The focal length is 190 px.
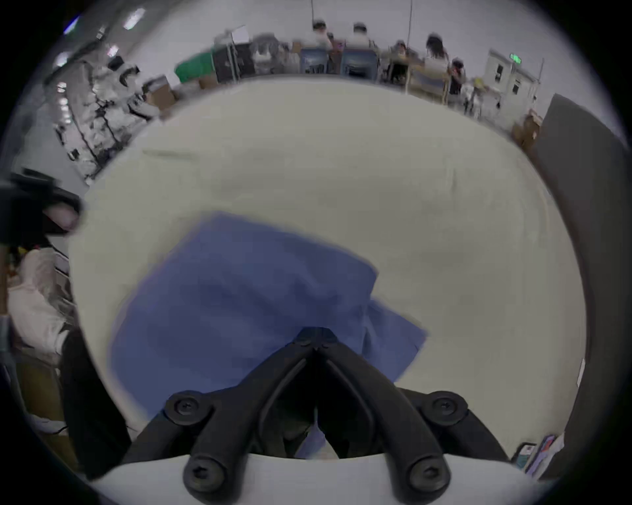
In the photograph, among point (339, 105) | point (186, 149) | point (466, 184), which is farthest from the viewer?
point (339, 105)

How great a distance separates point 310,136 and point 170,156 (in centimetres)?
27.4

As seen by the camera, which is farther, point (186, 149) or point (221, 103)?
point (221, 103)

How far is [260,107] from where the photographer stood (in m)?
0.33

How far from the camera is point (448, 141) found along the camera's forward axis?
0.920 feet

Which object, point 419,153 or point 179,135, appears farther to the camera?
point 179,135

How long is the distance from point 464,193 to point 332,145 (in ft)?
0.70

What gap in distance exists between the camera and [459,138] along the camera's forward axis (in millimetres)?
296

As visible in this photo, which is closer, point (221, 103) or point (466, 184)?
point (466, 184)

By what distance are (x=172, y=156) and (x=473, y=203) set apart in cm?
52.4

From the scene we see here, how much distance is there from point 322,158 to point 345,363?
0.793ft

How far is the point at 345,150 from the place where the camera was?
242mm

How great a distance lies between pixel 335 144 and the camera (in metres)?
0.25

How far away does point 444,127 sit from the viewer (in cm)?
31.7

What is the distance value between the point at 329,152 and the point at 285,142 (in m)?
0.07

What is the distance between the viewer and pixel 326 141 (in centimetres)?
25.2

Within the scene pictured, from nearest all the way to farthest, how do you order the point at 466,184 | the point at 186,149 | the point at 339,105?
1. the point at 466,184
2. the point at 186,149
3. the point at 339,105

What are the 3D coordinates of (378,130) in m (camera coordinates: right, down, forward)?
(0.112, -0.220, 0.277)

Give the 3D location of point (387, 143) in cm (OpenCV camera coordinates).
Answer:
(11.6, -17.6, 25.5)

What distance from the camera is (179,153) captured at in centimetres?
26.1

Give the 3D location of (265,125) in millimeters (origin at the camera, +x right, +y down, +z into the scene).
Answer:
(-91, -233, 284)

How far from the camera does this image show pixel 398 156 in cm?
24.0

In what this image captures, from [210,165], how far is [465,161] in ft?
1.46
